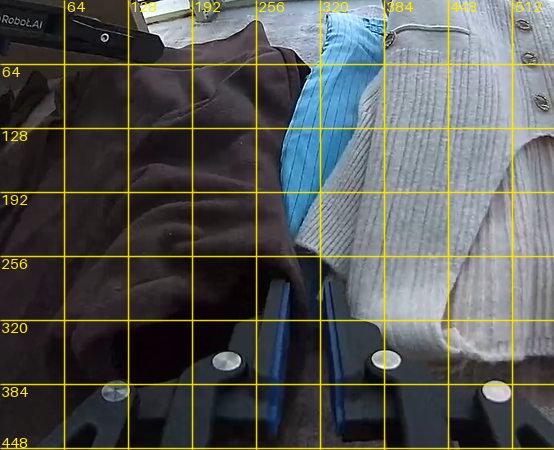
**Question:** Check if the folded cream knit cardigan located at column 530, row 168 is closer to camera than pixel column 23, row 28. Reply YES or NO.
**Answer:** NO

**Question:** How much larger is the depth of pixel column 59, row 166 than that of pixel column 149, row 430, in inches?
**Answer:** 8.7 inches

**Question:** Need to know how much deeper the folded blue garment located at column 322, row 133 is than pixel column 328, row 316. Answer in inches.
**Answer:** 3.0 inches

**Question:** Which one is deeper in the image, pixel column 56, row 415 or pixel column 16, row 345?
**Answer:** pixel column 16, row 345

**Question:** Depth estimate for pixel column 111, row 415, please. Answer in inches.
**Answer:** 2.4 inches

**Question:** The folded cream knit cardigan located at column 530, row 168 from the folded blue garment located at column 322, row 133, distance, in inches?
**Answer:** 4.0 inches

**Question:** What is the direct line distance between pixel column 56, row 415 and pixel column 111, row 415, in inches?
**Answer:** 6.3 inches

